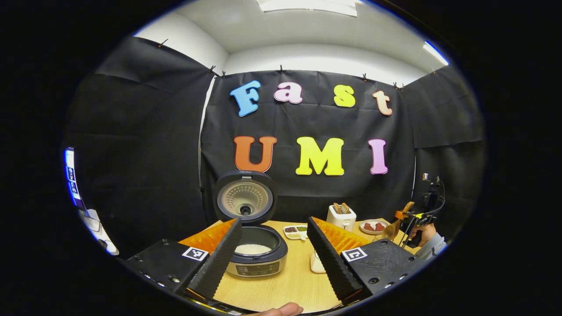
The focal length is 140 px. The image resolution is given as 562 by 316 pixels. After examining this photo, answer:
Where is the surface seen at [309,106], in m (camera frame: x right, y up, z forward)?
(0.202, 0.421, 0.892)

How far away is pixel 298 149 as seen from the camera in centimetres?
88.2

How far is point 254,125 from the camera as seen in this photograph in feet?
3.091

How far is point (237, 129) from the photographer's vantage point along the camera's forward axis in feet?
3.097

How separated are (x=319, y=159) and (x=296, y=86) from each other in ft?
2.110

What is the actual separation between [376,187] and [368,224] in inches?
12.72

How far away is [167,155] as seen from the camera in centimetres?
69.8

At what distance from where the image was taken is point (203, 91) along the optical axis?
869mm

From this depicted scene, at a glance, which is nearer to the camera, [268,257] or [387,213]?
[268,257]

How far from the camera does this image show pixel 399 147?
0.766m

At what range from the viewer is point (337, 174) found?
2.810 ft

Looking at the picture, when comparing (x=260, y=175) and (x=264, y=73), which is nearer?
(x=260, y=175)

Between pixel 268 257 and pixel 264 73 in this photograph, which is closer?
pixel 268 257

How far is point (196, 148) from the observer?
90.7cm

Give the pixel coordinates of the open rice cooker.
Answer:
(257, 254)

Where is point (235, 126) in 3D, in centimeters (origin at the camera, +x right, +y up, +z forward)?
(-32.0, 27.3, 94.8)

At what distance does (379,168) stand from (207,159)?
48.41 inches

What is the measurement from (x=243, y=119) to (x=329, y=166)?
2.291ft
